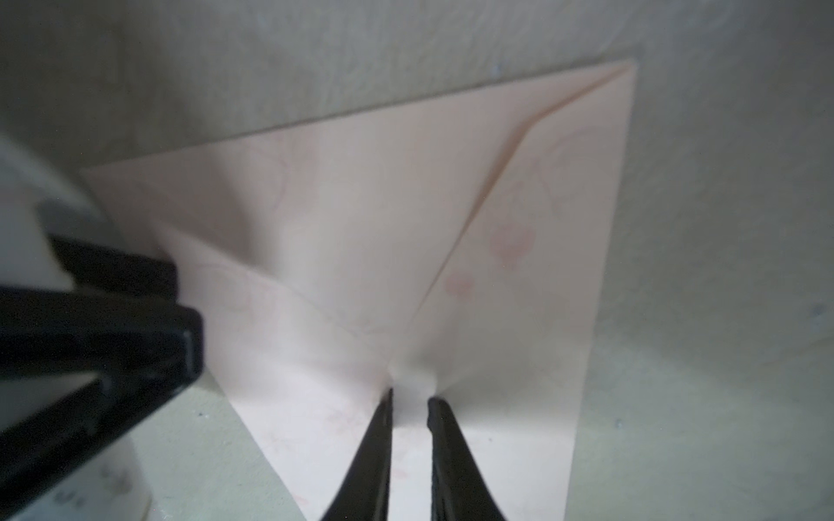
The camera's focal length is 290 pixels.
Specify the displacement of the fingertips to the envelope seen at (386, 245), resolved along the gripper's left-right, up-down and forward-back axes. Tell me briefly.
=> 0.4cm to the left, 6.3cm up and 0.7cm back.
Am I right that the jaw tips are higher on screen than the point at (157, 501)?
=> Yes.
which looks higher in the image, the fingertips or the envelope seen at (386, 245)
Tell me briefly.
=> The envelope seen at (386, 245) is higher in the image.
